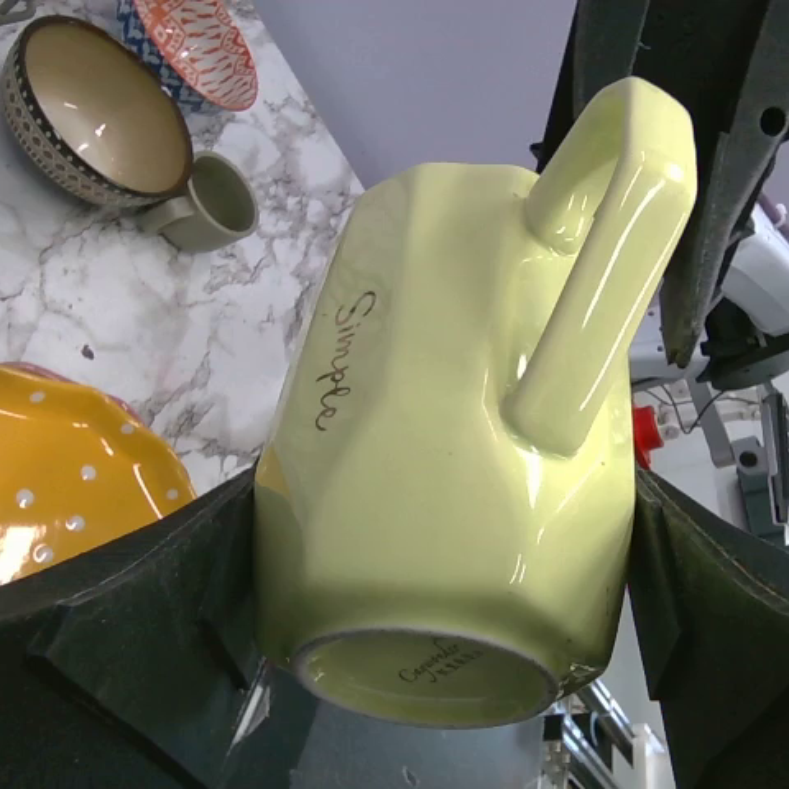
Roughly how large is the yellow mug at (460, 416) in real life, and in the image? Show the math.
Actual size ≈ 12.3 cm
Opposite edges: (405, 722), (506, 166)
Apparent size = √((506 - 405)² + (722 - 166)²) = 565 px
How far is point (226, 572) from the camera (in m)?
0.11
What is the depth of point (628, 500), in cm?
12.0
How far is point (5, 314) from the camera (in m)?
0.36
